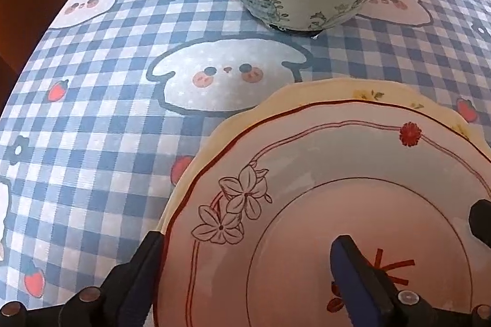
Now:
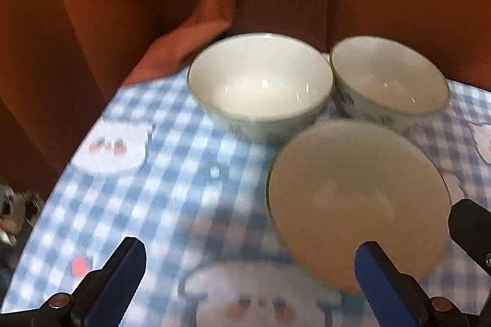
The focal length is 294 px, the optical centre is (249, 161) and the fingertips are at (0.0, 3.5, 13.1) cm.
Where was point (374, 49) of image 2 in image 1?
out of view
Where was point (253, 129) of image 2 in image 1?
out of view
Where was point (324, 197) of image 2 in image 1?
out of view
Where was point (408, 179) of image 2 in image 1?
out of view
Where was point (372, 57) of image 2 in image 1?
out of view
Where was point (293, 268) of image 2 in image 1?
[256, 41]
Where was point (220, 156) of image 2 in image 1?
out of view
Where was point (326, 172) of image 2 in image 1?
out of view
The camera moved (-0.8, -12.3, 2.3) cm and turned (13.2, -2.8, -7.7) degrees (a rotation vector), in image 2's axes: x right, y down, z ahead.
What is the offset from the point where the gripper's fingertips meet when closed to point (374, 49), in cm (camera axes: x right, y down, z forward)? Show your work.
Same point in image 1: out of view, so can't triangulate
Depth by eye ≈ 28.2 cm
Right of the camera ≈ 13.6 cm
Down from the camera ≈ -12.2 cm
Offset = (right, down, depth) - fingertips = (13.6, -12.2, 28.2) - (0.0, 3.5, 13.1) = (13.6, -15.7, 15.1) cm
Between the fingers? no
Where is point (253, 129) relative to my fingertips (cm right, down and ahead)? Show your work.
Same point in image 1: out of view, so can't triangulate
Depth by eye ≈ 21.7 cm
Right of the camera = (x - centre x) · depth / focal length = (253 - 249) · 21.7 / 294 = 0.3 cm
Down from the camera = (y - centre y) · depth / focal length = (129 - 161) · 21.7 / 294 = -2.4 cm
Offset = (right, down, depth) - fingertips = (0.3, -2.4, 21.7) - (0.0, 3.5, 13.1) = (0.3, -5.9, 8.6) cm
Between the fingers? no
